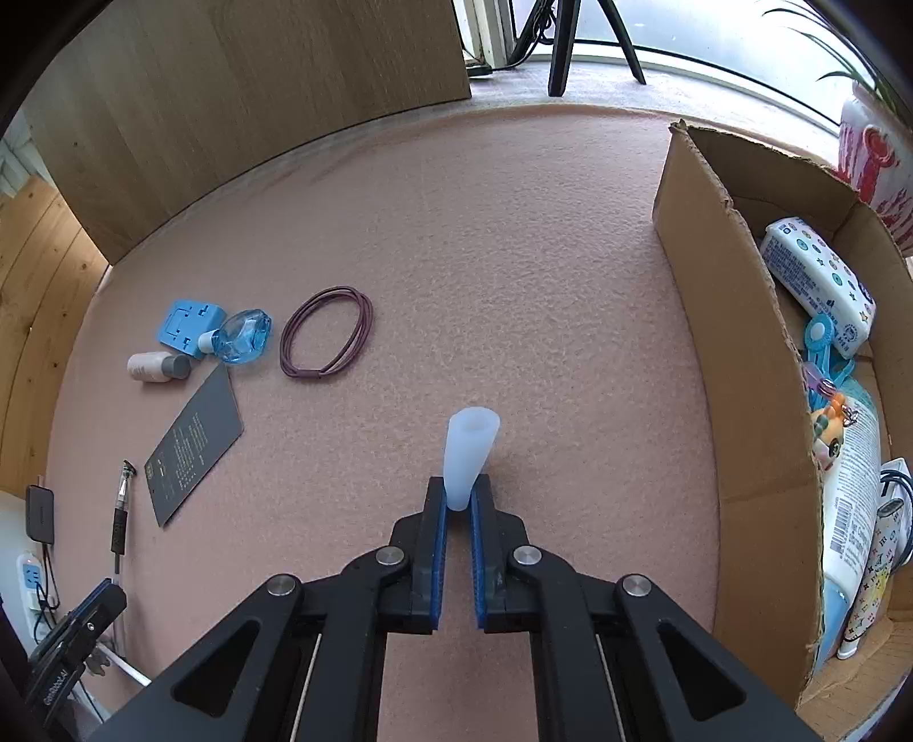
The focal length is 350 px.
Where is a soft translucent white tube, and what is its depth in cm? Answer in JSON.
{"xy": [473, 426], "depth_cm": 11.3}
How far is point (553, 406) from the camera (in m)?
0.133
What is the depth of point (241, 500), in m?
0.142
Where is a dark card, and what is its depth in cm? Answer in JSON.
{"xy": [207, 426], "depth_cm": 15.9}
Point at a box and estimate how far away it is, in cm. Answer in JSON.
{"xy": [708, 246], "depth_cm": 10.0}
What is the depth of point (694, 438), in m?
0.118
